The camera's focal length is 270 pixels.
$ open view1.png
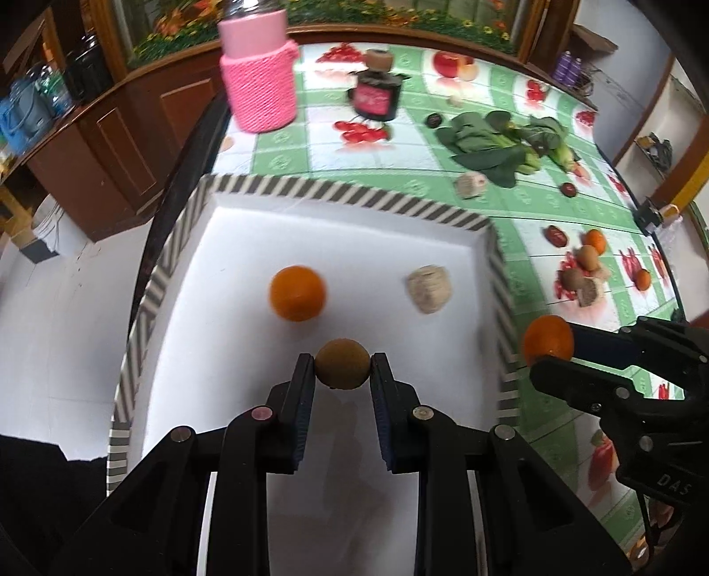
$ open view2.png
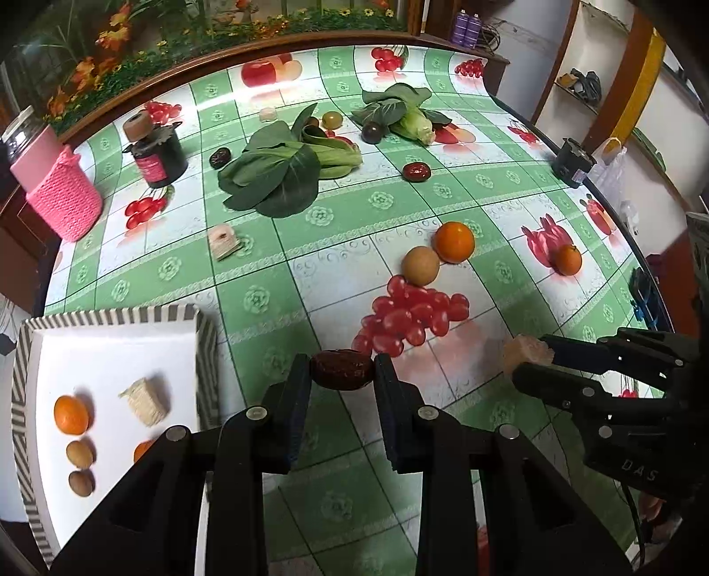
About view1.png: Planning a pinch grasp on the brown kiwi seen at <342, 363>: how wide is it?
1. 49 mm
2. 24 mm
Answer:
2
